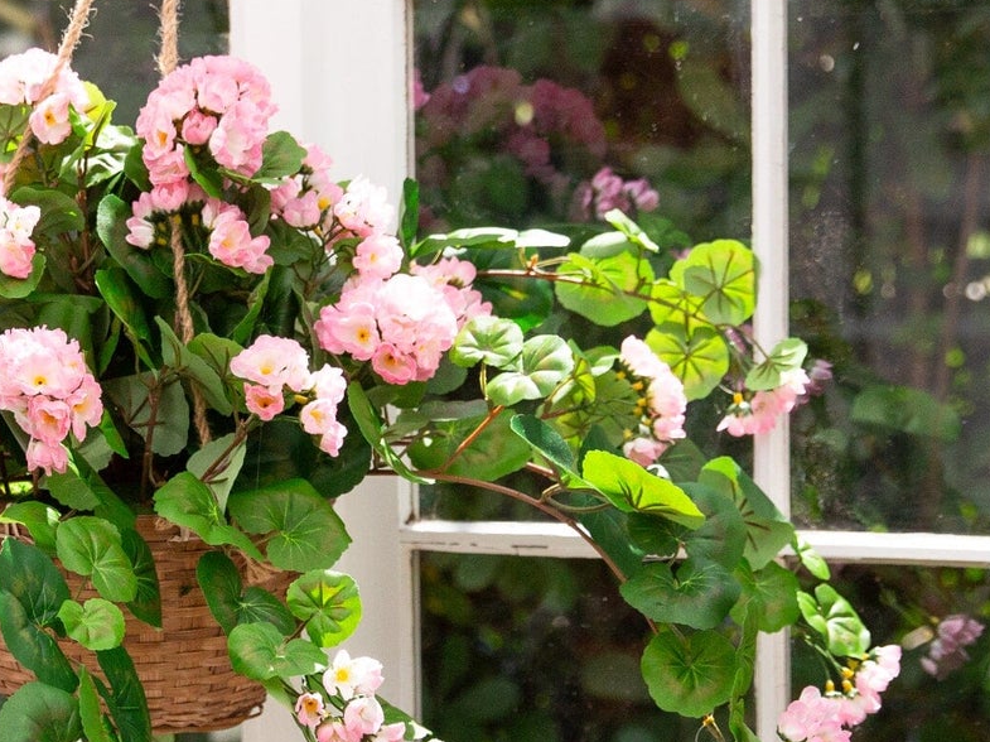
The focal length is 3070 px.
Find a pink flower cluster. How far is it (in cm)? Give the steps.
Pixel: (402, 318)
Endpoints: (323, 345), (482, 298)
Apparent size = sqrt((482 - 323)^2 + (345 - 298)^2) = 166 px
Real size ≈ 10.5 cm
Depth = focal length * real size / apparent size = 3070 * 10.5 / 166 = 194.2 cm
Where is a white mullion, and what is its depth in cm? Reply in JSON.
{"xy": [774, 473], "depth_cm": 218.9}
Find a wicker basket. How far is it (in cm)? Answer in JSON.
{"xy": [153, 650], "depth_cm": 198.9}
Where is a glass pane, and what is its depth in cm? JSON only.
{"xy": [582, 110], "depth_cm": 223.0}
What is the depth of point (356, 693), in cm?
194.3
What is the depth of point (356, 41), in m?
2.252
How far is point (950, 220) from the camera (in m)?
2.167
